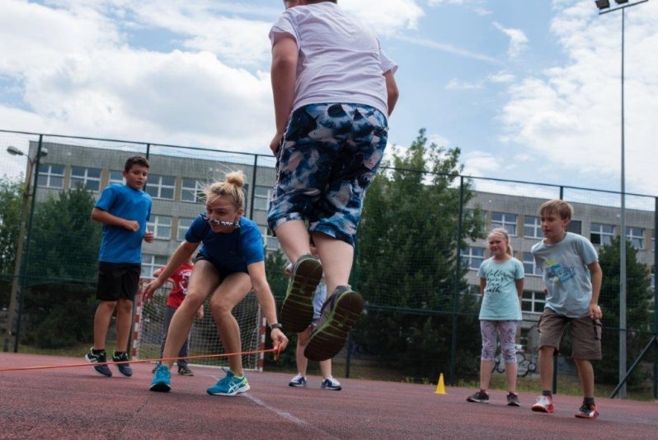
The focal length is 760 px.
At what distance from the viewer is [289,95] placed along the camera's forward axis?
9.45 feet

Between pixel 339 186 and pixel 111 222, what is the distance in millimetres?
3197

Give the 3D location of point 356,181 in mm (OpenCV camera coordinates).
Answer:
(110, -155, 3057)

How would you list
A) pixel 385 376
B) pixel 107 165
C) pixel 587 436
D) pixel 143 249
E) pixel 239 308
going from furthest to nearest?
1. pixel 143 249
2. pixel 385 376
3. pixel 107 165
4. pixel 239 308
5. pixel 587 436

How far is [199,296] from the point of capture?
4121 mm

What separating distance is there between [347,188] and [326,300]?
0.47 meters

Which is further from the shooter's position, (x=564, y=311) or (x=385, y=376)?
(x=385, y=376)

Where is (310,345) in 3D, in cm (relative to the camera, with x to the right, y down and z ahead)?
(-7, 45, 273)

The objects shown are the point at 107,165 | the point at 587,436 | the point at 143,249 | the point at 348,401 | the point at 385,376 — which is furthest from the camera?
the point at 143,249

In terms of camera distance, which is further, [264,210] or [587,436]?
[264,210]

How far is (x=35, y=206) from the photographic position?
14.3 m

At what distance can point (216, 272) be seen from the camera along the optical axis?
4.30 metres

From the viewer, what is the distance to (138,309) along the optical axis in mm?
12992

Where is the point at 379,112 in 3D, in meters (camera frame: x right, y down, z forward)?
(0.20, -0.42, 3.01)

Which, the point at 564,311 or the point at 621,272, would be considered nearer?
the point at 564,311

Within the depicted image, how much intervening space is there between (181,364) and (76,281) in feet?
20.1

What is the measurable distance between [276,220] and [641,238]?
14.9 metres

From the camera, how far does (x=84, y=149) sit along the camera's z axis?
582 inches

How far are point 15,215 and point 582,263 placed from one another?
15.2 metres

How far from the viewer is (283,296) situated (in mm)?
14117

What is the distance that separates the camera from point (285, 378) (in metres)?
10.8

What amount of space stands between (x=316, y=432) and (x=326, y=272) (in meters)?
0.62

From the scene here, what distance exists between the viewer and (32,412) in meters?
2.64
